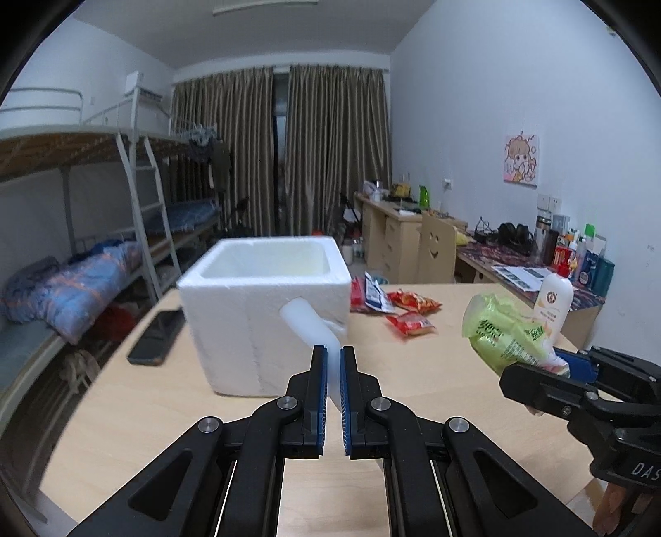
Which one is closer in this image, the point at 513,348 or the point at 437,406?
the point at 513,348

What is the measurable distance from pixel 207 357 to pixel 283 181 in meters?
3.620

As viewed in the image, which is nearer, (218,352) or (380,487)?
(380,487)

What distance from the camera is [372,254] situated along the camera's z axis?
2.603 m

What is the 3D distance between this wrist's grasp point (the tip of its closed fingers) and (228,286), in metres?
0.139

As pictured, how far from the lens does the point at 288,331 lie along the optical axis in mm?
252

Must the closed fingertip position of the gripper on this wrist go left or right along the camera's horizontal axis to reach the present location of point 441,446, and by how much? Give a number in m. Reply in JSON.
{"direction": "right", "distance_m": 0.034}

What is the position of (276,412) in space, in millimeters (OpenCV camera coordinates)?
(-18, 41, 74)

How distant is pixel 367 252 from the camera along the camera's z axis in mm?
2681

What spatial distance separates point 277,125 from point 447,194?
8.609ft

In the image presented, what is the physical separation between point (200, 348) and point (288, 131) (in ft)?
11.627

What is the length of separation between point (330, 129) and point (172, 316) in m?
3.450

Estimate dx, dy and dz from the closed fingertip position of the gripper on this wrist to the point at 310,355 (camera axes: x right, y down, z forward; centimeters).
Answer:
(-2.3, 3.9, 13.7)

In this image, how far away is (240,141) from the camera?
297.4cm

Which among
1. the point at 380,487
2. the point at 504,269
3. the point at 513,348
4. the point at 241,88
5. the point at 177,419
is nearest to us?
the point at 513,348

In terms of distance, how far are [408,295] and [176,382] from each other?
0.437 meters

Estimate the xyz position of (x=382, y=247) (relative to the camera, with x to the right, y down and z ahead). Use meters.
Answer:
(0.522, -0.407, 2.564)

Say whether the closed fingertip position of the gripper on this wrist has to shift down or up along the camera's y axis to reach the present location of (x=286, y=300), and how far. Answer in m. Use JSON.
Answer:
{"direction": "up", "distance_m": 0.022}

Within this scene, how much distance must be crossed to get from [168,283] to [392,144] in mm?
3246

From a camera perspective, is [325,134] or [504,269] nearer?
[504,269]

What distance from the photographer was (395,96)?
270.5 cm

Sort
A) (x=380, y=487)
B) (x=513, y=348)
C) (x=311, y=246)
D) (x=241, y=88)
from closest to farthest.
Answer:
(x=513, y=348) < (x=380, y=487) < (x=311, y=246) < (x=241, y=88)

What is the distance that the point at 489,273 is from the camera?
74.6cm

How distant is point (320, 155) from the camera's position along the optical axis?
3156mm

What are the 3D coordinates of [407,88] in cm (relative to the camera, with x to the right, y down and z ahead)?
(92.8, -242.6, 230.4)

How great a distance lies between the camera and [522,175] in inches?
40.24

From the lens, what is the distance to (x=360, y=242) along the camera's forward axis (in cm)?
285.9
